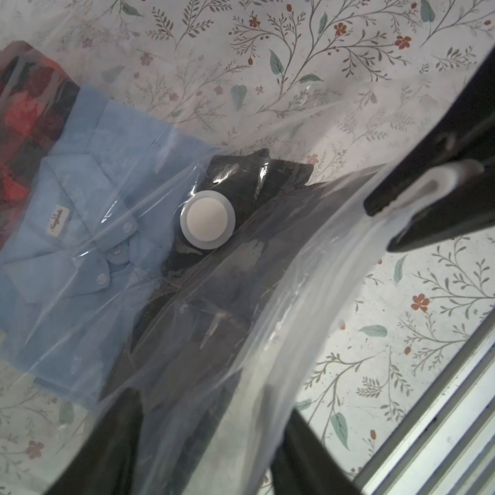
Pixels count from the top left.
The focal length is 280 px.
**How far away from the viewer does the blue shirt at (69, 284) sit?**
31.0 centimeters

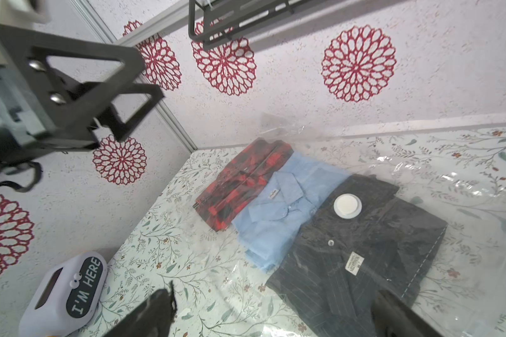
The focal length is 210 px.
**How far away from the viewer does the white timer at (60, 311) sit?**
49.1 centimeters

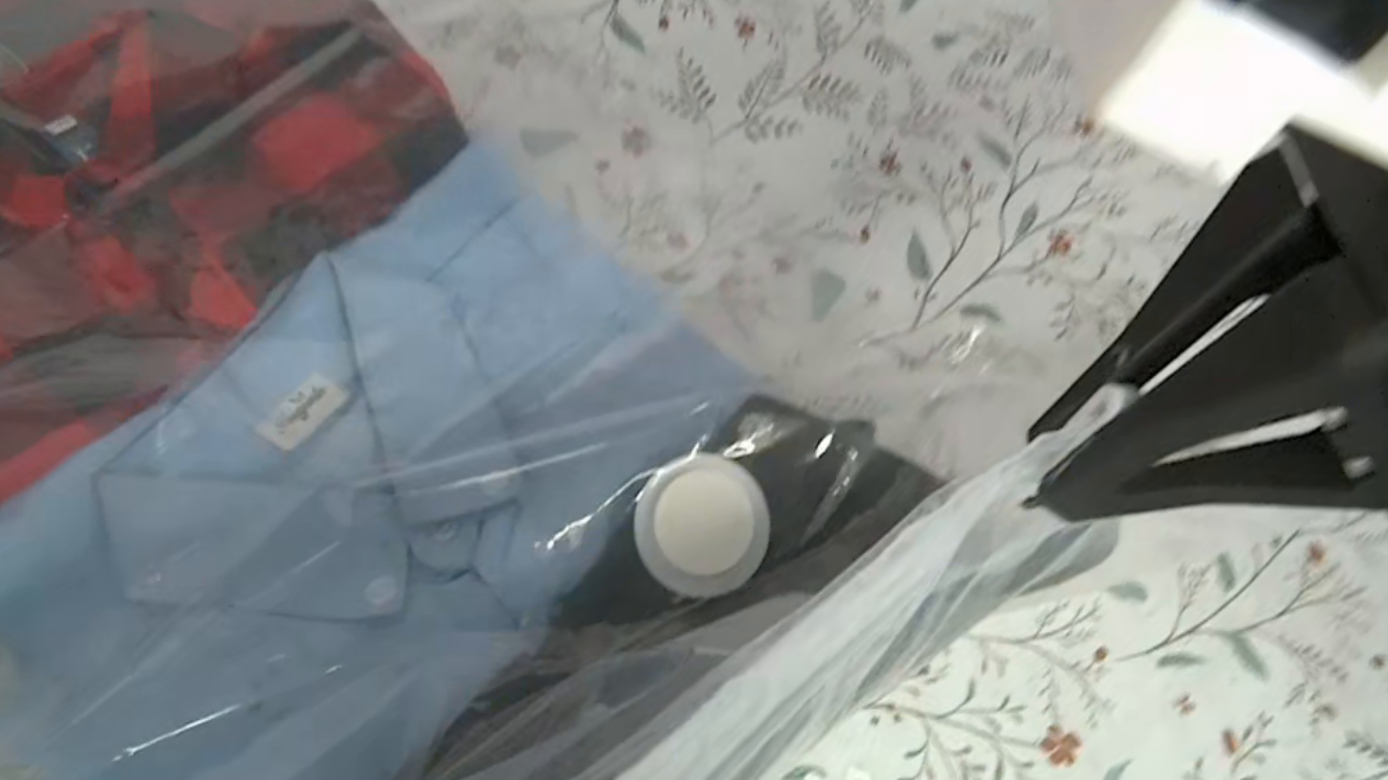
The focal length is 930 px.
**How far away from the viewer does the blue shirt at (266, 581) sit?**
36.5 centimeters

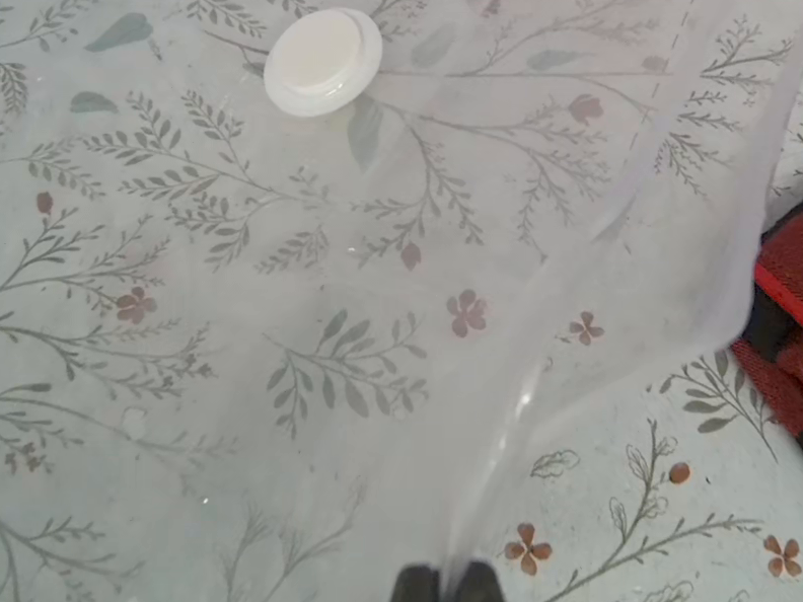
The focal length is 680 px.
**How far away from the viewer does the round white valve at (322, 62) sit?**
30.9 centimeters

